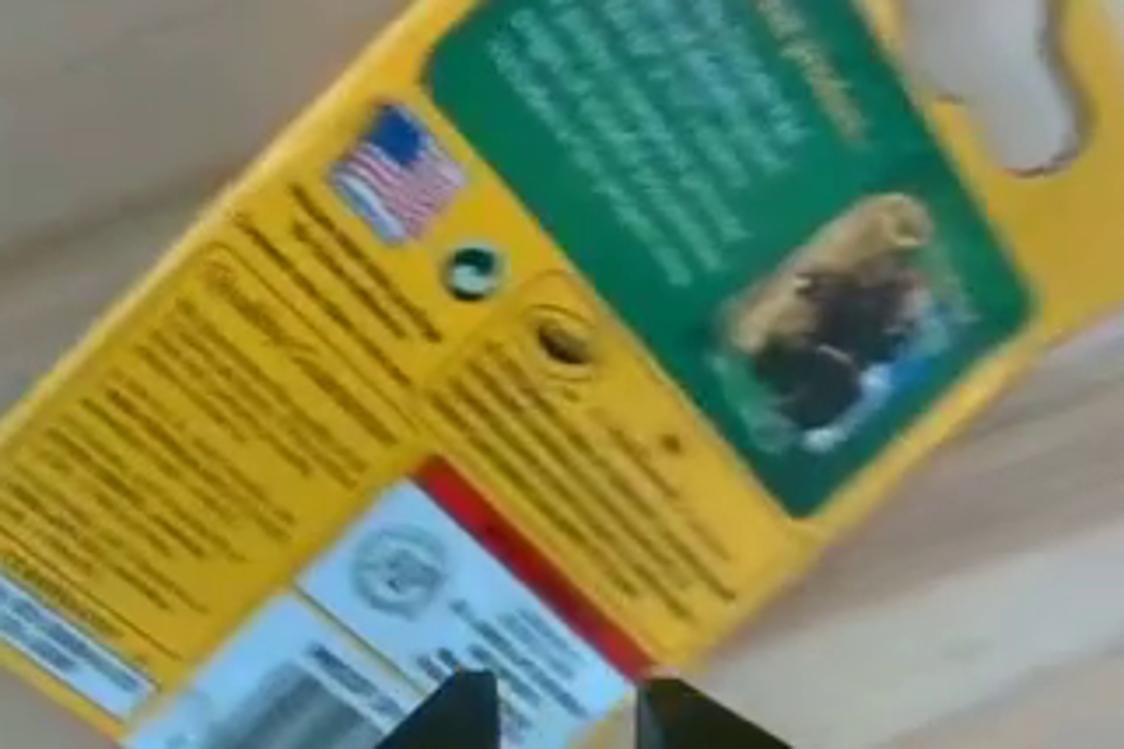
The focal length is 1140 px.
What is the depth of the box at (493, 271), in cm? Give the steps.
Actual span ≈ 6.4 cm
Edge pixels: (338, 82), (761, 599)
Span in the image = √((761 − 338)² + (599 − 82)²) = 668 px
Depth = focal length × actual span / span in the image = 1140 × 6.4 / 668 = 10.9 cm
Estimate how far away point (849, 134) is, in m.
0.102
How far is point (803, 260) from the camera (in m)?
0.105
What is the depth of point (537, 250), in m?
0.098
